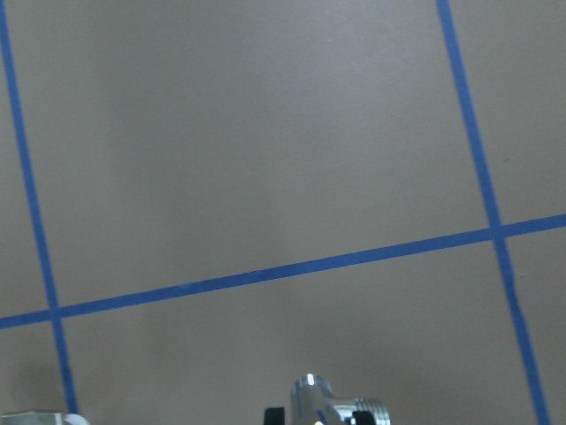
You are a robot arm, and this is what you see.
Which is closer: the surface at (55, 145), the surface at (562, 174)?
the surface at (562, 174)
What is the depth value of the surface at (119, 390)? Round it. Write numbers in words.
thirty-five centimetres
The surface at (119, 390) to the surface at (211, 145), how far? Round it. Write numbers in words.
twenty-three centimetres
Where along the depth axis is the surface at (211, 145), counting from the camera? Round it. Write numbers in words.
thirty-five centimetres
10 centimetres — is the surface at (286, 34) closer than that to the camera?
no
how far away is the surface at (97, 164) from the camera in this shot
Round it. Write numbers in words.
thirty-seven centimetres
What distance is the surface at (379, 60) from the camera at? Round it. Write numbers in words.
thirty-four centimetres
